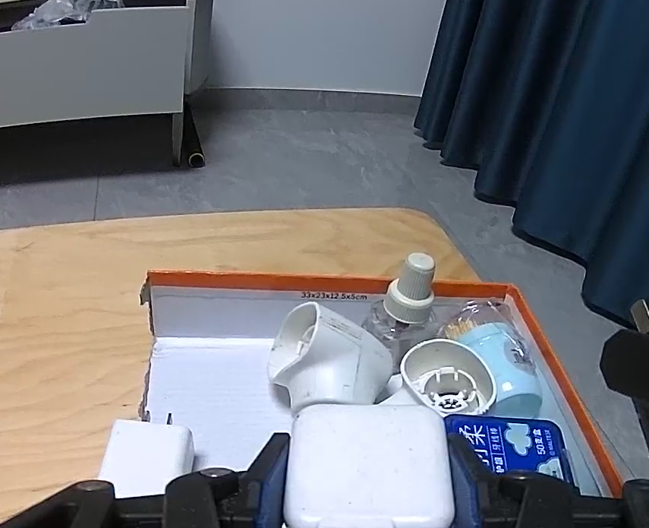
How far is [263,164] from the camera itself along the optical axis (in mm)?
1403

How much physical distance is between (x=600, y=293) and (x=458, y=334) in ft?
2.95

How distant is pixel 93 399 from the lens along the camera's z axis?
0.29 metres

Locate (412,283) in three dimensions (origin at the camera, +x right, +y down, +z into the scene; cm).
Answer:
(4.7, 1.0, 30.2)

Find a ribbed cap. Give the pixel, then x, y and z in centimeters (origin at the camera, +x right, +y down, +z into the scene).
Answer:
[408,294], at (4.6, 1.6, 30.6)

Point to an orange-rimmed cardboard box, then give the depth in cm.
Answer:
[550, 363], 30.0 cm

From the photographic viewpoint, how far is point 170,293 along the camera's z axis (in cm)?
31.8

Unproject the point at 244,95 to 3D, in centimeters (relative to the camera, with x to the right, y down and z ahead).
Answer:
(-24.5, -50.7, 164.7)

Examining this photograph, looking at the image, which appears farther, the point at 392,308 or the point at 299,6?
the point at 299,6

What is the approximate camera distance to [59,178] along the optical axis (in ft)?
4.04

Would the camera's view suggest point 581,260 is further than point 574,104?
Yes

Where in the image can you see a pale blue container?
[505,366]

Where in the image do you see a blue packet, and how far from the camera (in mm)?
(513,446), 220 mm

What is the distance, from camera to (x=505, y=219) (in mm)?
1349

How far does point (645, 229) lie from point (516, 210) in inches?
14.33

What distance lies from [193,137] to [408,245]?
106.6 centimetres

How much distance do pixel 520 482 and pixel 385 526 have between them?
0.03 meters

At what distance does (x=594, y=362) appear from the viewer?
3.136 feet

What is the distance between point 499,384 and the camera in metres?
0.28

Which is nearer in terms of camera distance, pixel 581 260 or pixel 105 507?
pixel 105 507

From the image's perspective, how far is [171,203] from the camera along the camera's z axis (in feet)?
3.94

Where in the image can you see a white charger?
(367, 475)
